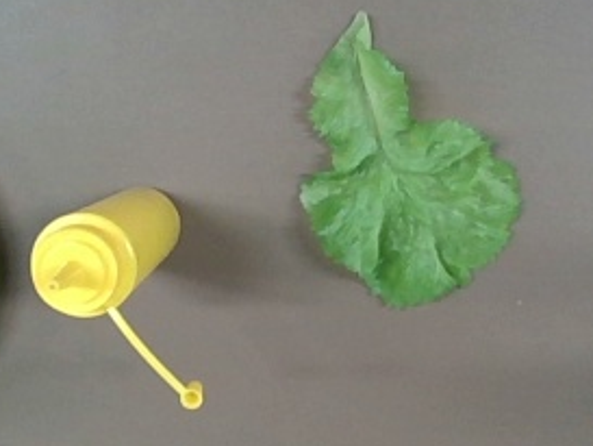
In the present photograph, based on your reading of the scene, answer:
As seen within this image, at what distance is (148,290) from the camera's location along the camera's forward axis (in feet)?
1.712

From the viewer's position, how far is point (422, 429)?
0.528 metres

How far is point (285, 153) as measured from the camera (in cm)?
50.5

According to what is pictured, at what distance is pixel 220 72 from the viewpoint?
499 mm

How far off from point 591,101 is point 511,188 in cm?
7.0

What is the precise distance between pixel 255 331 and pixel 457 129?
0.175m

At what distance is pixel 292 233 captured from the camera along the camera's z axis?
1.681 feet

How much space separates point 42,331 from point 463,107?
293mm

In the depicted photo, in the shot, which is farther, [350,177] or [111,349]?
[111,349]

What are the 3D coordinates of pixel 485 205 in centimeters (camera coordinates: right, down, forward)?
(11.2, -1.0, 49.3)

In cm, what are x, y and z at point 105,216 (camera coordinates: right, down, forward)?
(-8.6, -0.3, 38.4)

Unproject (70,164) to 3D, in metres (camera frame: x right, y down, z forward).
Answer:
(-0.136, -0.036, 0.512)

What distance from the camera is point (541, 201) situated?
502 mm

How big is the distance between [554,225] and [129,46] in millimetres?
276

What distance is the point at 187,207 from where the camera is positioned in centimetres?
51.3

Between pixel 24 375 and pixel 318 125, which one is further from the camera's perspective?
pixel 24 375

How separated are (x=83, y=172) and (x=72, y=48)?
0.074 m

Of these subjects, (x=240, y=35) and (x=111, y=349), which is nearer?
(x=240, y=35)

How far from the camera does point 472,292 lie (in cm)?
51.3

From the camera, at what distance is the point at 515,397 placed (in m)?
0.522

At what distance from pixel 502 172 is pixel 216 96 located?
0.576ft
